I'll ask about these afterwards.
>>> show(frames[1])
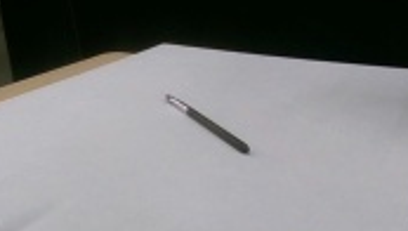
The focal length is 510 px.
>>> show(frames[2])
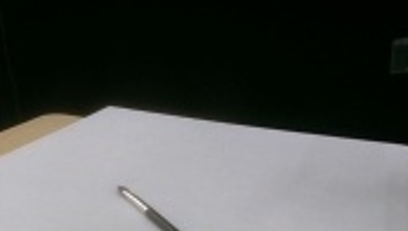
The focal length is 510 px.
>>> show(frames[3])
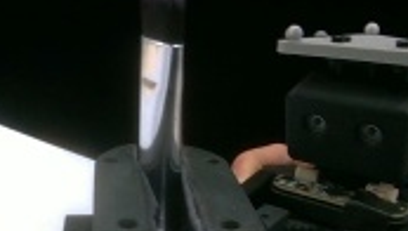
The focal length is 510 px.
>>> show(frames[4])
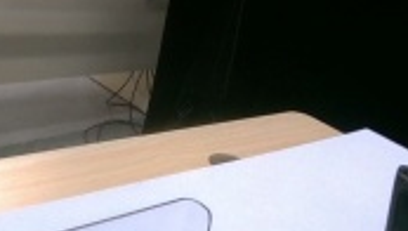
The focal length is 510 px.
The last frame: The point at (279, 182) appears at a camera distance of 52.3 centimeters.
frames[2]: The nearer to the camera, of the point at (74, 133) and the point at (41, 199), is the point at (41, 199).
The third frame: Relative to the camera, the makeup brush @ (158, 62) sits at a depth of 8.9 centimeters.
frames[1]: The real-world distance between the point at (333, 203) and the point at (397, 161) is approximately 9.1 centimeters.
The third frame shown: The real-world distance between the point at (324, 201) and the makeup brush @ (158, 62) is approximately 11.7 centimeters.
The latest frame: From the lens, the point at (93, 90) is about 211.4 centimeters away.
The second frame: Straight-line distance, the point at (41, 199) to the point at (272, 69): 93.3 centimeters.
